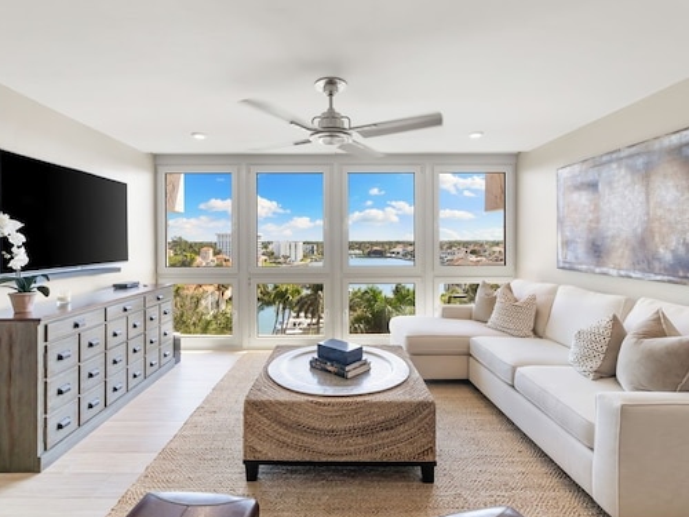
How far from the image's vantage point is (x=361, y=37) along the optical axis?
6.70 ft

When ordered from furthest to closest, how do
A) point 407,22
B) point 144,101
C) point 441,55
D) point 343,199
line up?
point 343,199 → point 144,101 → point 441,55 → point 407,22

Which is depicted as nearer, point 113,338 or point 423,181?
point 113,338

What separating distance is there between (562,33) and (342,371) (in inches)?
89.6

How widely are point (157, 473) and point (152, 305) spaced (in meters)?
1.80

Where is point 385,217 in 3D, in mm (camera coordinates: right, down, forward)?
(503, -524, 4916)

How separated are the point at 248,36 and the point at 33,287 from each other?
2.19 m

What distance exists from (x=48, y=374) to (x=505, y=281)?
15.1ft

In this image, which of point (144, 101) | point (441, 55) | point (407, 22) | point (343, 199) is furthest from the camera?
point (343, 199)

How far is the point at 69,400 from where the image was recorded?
2557mm

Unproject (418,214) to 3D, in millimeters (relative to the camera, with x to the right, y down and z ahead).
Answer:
(916, -558, 4917)

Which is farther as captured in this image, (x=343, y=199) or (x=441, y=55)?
(x=343, y=199)

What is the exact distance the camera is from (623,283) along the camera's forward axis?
10.6 feet

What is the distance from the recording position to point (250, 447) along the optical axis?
7.18 ft

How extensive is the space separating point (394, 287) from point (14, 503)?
12.7 ft

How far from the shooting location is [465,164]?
4.89 metres

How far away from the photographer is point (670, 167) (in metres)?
2.71

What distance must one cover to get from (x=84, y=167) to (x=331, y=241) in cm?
266

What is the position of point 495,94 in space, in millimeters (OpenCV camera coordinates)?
(1110, -1213, 2887)

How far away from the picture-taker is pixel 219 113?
3.24 meters

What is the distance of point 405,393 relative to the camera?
228cm

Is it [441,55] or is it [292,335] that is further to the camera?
[292,335]

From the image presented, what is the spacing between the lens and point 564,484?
2223 mm
